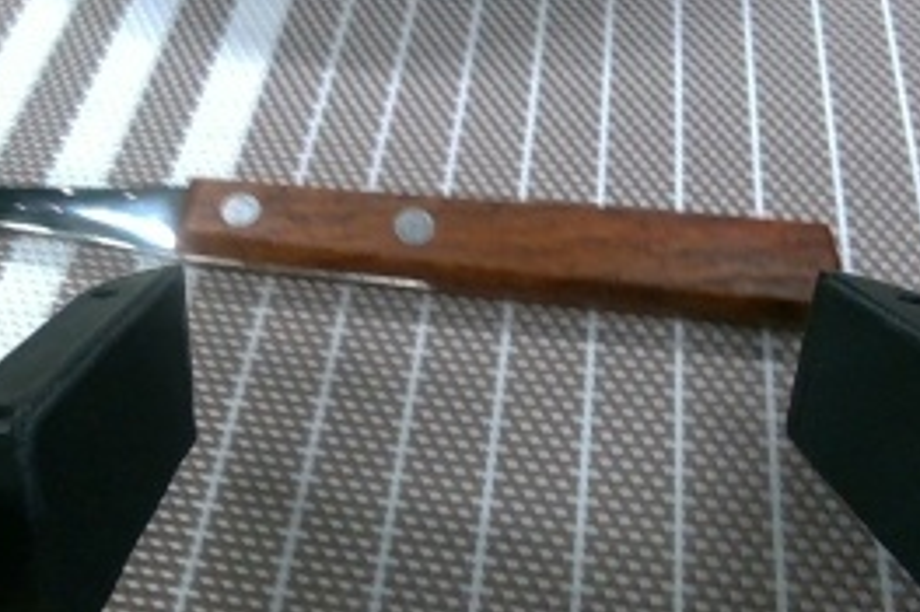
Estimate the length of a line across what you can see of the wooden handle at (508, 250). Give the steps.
Real size ≈ 1.3 cm
Opposite edges: (505, 295), (512, 204)
Size in pixels = √((512 - 505)² + (295 - 204)²) = 91 px
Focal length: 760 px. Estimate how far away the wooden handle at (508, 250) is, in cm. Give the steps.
Depth = focal length · real size / size in pixels = 760 · 1.3 / 91 = 10.9 cm
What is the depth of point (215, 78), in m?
0.144
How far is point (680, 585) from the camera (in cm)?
9.7
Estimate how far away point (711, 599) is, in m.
0.096
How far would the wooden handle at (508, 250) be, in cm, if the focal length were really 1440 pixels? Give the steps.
Depth = focal length · real size / size in pixels = 1440 · 1.3 / 91 = 20.6 cm
